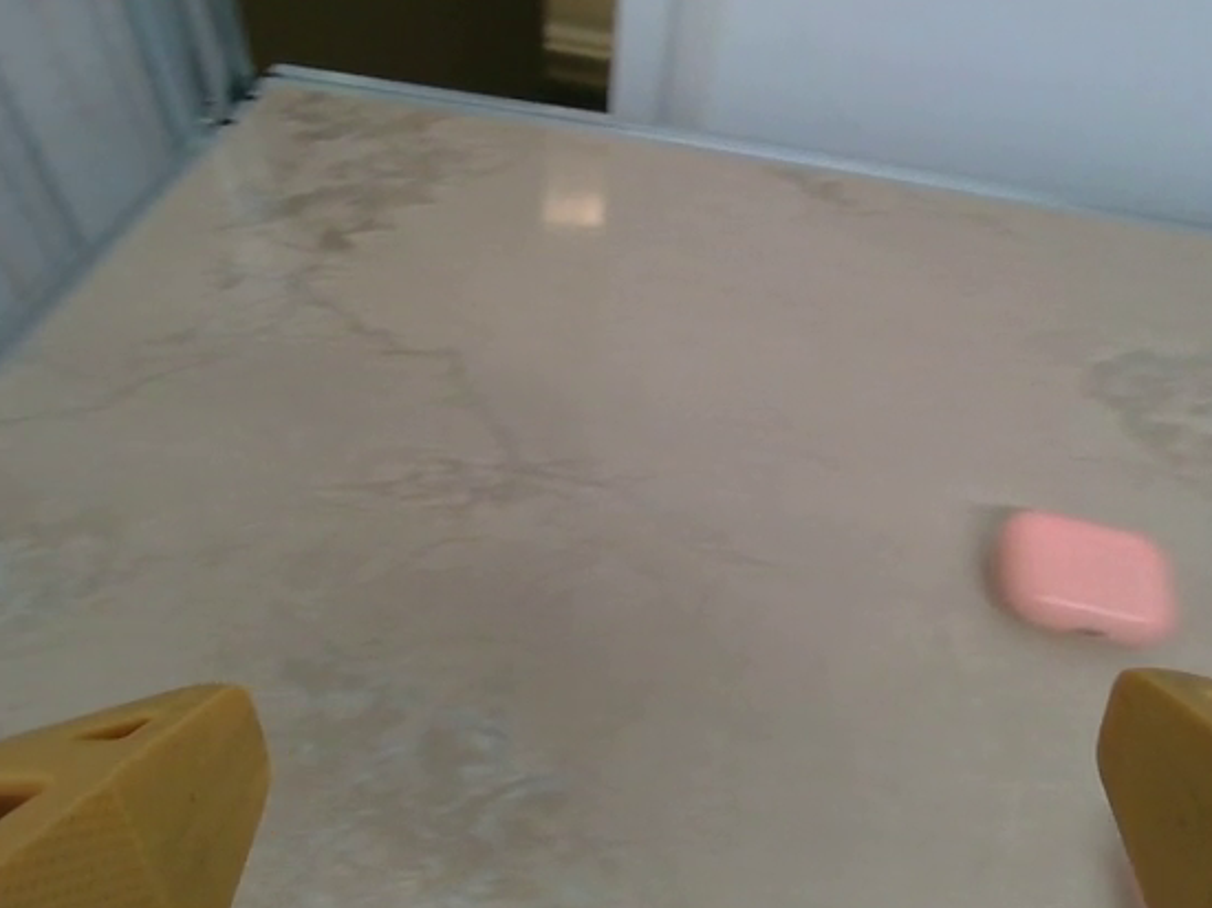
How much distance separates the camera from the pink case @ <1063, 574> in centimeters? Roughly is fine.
~29 cm
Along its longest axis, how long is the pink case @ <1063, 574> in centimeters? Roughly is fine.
~6 cm
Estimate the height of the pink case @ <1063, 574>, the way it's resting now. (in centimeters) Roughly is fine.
~2 cm
